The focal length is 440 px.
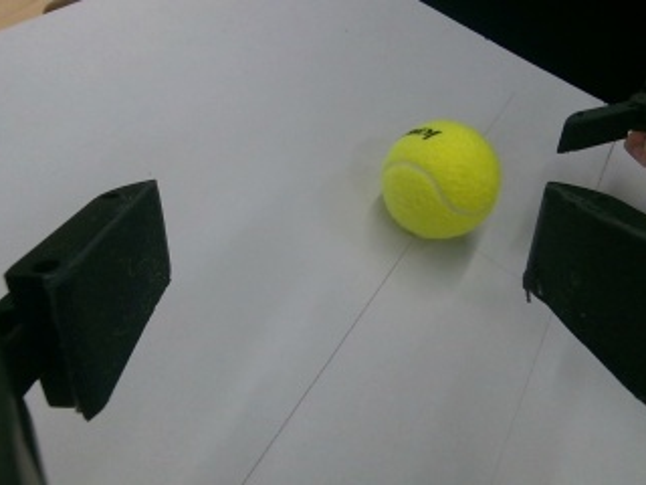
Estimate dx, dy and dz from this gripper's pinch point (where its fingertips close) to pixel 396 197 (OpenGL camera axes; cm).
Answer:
(3.6, 2.0, -13.4)

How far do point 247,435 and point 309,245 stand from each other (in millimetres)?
105

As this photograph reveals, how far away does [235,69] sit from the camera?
320mm

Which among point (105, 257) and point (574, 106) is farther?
point (574, 106)

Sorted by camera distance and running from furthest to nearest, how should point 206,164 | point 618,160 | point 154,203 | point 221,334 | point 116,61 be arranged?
point 618,160, point 116,61, point 206,164, point 221,334, point 154,203

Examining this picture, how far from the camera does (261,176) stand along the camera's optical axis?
26.9cm

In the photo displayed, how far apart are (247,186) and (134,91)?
0.104m

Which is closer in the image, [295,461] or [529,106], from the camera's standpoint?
[295,461]

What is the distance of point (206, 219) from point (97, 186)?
0.062m

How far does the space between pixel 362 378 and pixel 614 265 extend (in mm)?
155

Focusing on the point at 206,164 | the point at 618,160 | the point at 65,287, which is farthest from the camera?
the point at 618,160

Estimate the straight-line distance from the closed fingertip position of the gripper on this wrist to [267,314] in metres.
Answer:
0.125

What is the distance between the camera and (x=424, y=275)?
0.257m

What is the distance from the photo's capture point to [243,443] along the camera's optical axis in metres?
0.186

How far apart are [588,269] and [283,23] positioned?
35.5 cm

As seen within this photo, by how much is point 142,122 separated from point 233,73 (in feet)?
0.267

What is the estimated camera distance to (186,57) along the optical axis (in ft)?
1.038

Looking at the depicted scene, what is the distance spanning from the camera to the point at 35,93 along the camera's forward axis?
265 mm

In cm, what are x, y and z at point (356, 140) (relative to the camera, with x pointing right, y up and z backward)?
(2.3, 7.2, -30.8)

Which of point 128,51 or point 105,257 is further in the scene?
point 128,51

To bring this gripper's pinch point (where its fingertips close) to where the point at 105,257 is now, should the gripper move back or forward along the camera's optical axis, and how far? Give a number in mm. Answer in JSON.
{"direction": "back", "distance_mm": 33}

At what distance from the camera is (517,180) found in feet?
1.062

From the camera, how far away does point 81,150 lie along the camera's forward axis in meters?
0.250

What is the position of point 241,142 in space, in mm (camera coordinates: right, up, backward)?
(-53, 64, -282)

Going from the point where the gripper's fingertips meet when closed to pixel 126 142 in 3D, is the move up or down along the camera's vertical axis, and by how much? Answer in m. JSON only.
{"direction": "up", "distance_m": 0.055}

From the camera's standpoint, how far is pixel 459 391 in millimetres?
222

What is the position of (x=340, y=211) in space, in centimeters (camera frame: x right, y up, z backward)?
(1.0, 1.9, -26.9)
